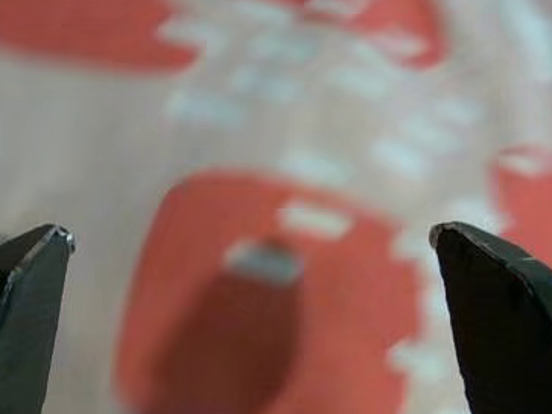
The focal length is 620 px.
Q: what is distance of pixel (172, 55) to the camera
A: Estimated at 161 mm.
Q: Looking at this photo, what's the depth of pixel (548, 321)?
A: Close to 83 mm.
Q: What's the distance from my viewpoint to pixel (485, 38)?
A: Depth: 221 mm.
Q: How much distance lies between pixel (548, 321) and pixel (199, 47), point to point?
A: ~115 mm
